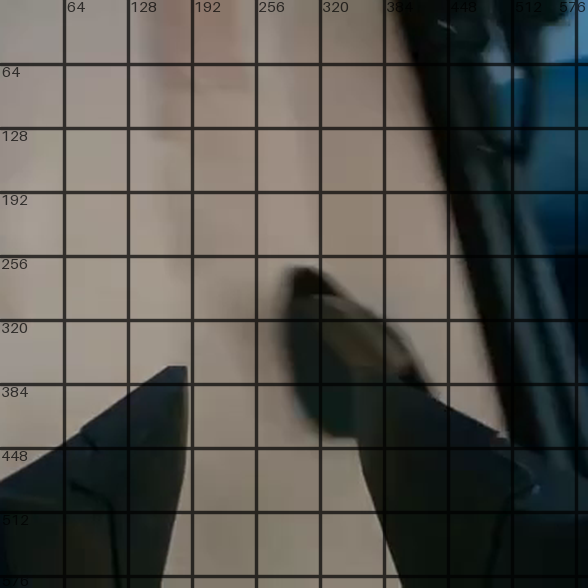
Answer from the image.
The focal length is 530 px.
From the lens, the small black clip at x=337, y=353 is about fourteen centimetres away.
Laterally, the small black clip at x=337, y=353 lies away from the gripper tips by two centimetres right.
